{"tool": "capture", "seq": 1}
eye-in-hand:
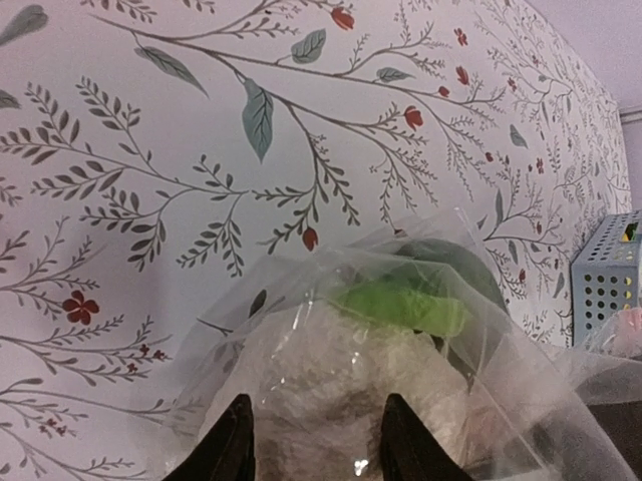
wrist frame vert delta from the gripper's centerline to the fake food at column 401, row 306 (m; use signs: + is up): 0.019
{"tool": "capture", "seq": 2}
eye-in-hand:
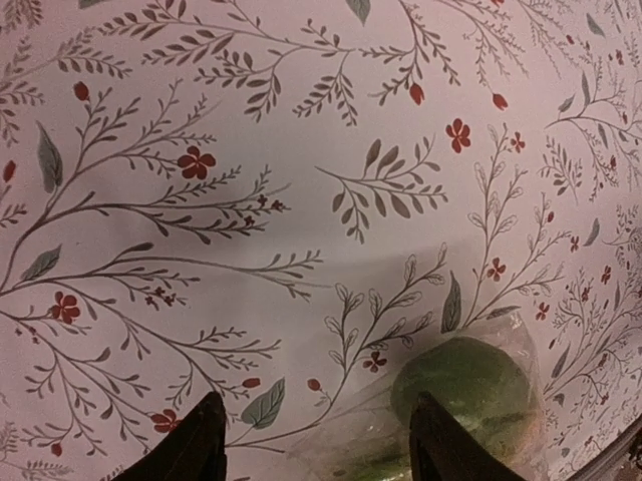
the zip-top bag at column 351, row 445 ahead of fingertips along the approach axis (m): 0.042
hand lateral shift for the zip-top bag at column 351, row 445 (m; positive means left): -0.019
